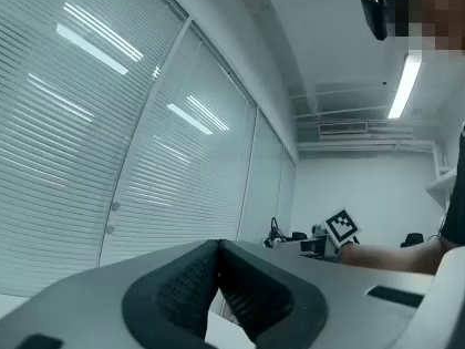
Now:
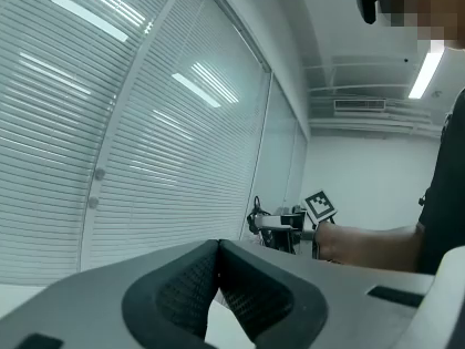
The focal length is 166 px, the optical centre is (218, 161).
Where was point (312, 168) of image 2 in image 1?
[301, 189]
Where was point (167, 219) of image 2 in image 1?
[169, 236]
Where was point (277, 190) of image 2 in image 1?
[268, 210]
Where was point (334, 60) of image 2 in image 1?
[317, 88]
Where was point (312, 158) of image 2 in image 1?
[301, 179]
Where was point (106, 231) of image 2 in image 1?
[120, 244]
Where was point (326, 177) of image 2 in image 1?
[316, 197]
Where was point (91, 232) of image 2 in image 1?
[108, 245]
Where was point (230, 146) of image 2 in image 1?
[222, 173]
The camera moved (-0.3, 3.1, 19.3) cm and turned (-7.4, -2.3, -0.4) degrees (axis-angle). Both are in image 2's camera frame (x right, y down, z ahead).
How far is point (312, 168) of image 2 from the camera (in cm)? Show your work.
Match in image 1: (301, 189)
Lens distortion: too large to triangulate
Estimated depth ≈ 367.0 cm
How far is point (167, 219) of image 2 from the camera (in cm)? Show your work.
Match in image 1: (169, 236)
Lens distortion: too large to triangulate
Estimated depth ≈ 80.3 cm
